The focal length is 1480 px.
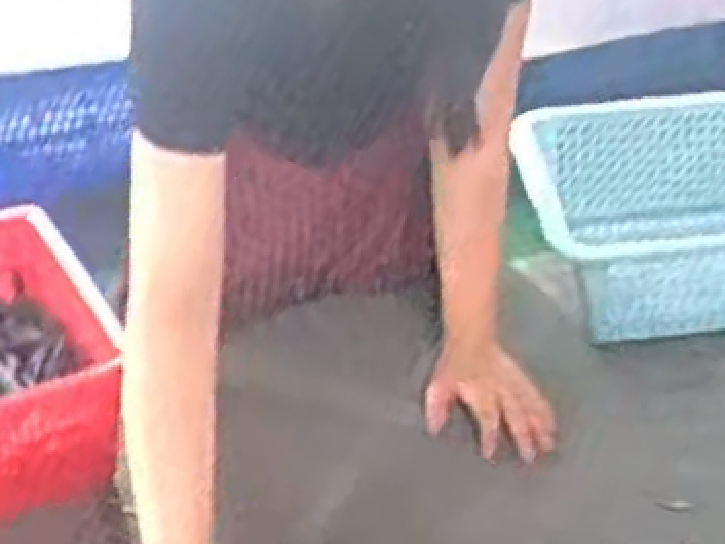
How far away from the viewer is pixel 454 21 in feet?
4.32

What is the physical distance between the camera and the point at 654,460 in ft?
4.10

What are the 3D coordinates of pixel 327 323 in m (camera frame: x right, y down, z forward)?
(-0.033, 0.049, 1.415)

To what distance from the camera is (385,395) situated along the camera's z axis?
132.8 centimetres

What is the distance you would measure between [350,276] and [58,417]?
366 millimetres

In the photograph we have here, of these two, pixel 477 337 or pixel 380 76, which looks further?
pixel 380 76

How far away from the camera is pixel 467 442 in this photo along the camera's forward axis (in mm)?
1280

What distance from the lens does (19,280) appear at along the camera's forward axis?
136.1cm

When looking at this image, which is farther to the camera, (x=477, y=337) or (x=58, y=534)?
(x=477, y=337)

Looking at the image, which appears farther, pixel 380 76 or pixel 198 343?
pixel 380 76

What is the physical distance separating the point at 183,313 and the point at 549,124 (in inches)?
20.53

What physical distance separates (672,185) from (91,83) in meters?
1.58

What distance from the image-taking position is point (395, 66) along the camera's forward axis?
140.9 centimetres

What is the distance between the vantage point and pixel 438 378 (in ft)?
4.11

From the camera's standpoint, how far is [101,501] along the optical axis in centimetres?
116.0

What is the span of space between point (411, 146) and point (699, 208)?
34.7 cm

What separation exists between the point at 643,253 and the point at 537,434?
0.18 meters

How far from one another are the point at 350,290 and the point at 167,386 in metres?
0.41

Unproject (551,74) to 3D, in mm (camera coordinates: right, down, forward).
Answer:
(372, -388, 2882)

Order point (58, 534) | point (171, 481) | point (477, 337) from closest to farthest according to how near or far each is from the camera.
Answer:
point (171, 481) → point (58, 534) → point (477, 337)

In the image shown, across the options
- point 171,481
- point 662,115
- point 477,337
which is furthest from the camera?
point 662,115

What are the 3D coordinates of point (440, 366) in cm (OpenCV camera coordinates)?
(6.6, 7.9, 124.4)

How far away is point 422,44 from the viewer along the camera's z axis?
137.1 cm
